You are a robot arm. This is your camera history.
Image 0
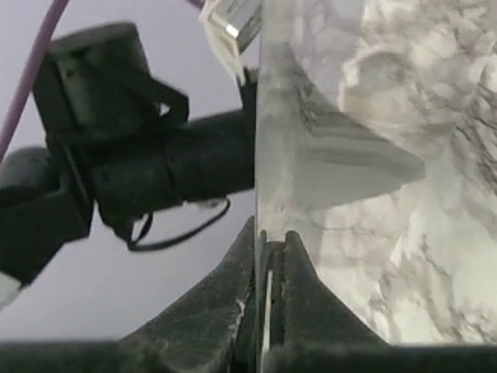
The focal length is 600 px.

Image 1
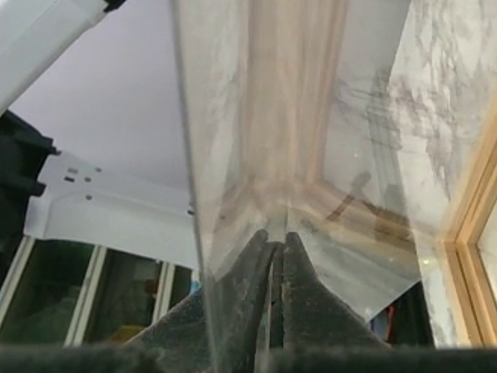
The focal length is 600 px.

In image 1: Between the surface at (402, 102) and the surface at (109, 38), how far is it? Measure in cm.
roughly 37.5 centimeters
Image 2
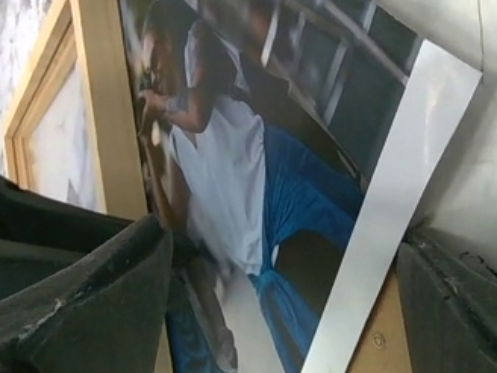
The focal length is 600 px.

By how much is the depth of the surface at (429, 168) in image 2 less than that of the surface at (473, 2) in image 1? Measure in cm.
28.7 centimeters
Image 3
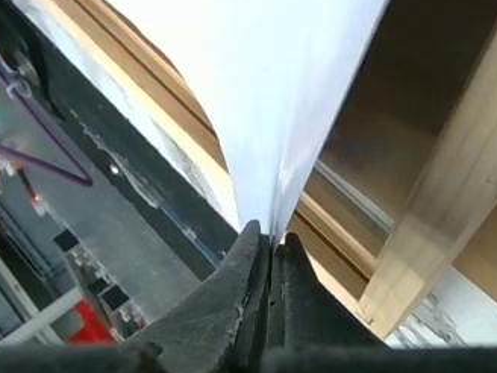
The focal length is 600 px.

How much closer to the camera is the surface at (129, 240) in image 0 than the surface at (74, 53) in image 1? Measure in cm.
32.8 centimeters
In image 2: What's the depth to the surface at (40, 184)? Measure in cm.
roughly 55.5 centimeters
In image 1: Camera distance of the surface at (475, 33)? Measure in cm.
roughly 42.1 centimeters
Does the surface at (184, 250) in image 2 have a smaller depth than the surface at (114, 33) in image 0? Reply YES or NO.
YES
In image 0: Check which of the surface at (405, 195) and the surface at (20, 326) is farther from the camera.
the surface at (20, 326)
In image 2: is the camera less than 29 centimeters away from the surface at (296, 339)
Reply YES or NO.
YES
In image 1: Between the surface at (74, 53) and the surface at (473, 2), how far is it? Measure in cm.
roughly 50.4 centimeters
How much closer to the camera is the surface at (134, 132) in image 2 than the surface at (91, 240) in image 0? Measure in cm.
45.4 centimeters
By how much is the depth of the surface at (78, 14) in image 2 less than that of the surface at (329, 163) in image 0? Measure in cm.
5.4 centimeters
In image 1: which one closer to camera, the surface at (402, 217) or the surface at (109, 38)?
the surface at (402, 217)
